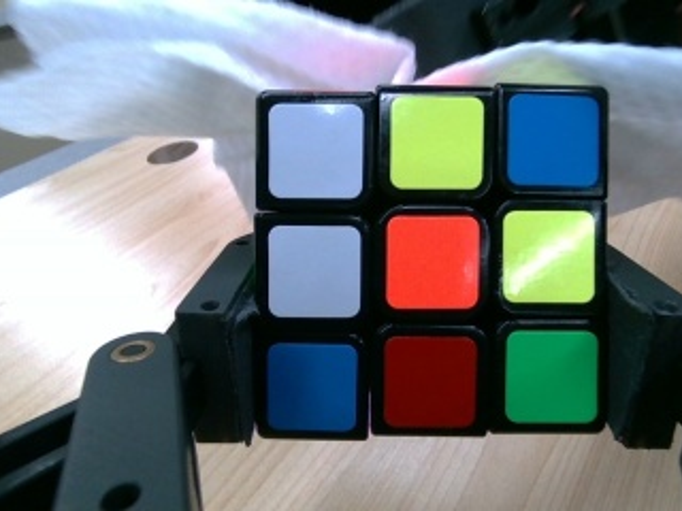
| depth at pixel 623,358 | 7.2 cm |
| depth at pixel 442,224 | 7.7 cm |
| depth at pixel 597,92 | 7.2 cm |
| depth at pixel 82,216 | 37.8 cm |
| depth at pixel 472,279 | 7.7 cm |
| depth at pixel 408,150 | 7.6 cm |
